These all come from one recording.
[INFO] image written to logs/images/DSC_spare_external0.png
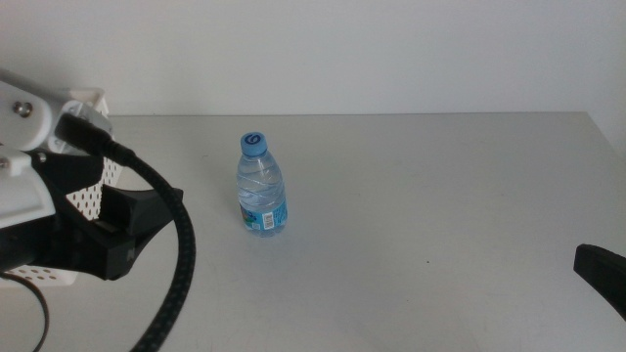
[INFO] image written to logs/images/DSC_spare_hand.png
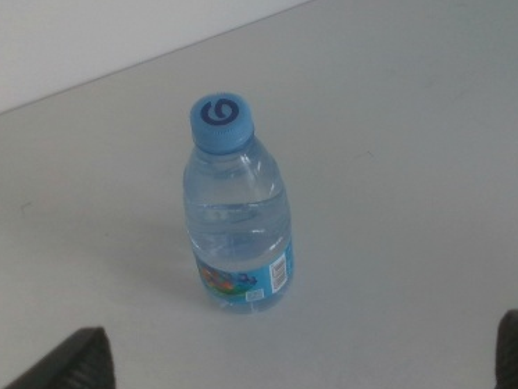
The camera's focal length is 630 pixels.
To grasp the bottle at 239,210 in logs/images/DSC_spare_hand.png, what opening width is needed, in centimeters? Around 6.2 cm
